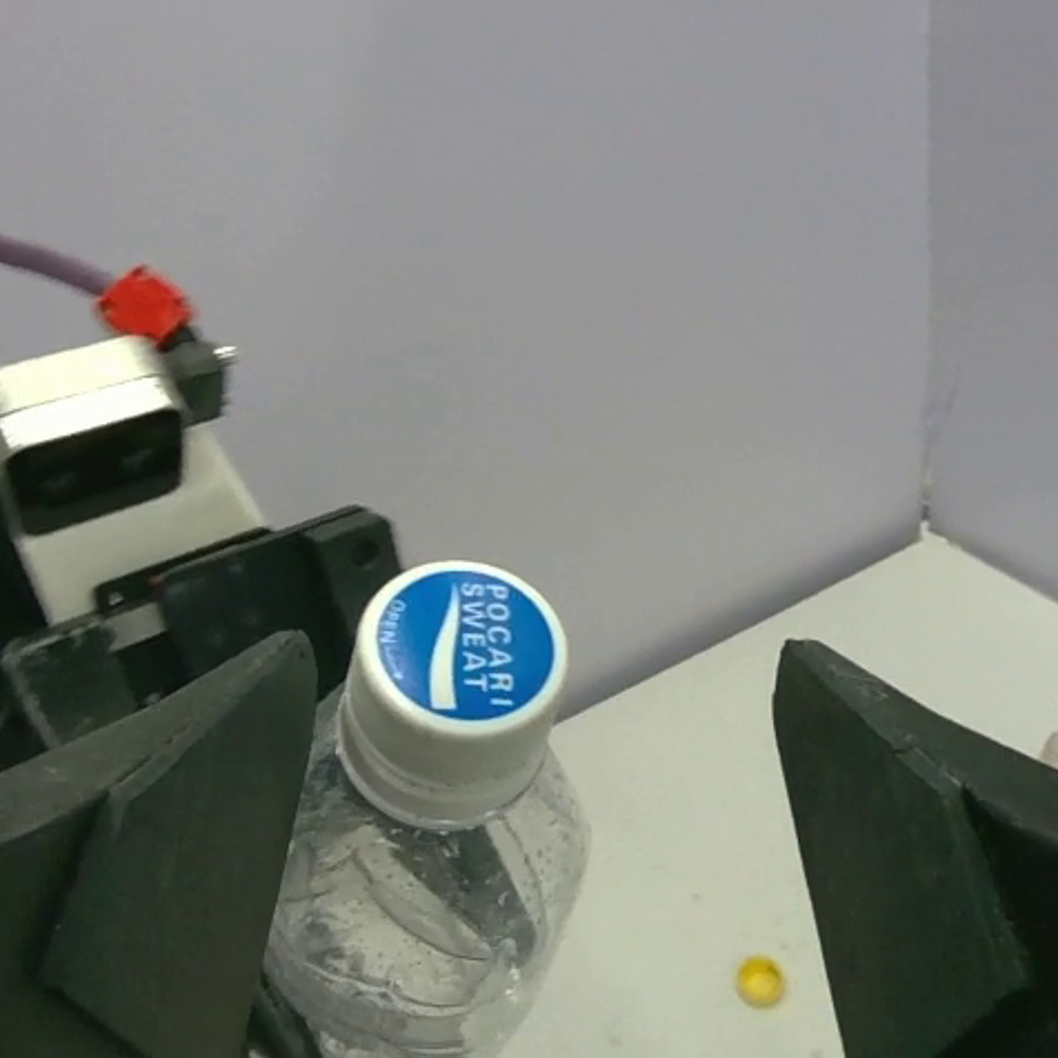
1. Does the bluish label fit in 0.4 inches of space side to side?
no
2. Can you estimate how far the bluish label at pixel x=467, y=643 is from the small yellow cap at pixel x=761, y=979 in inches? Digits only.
23.5
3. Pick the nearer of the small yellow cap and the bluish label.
bluish label
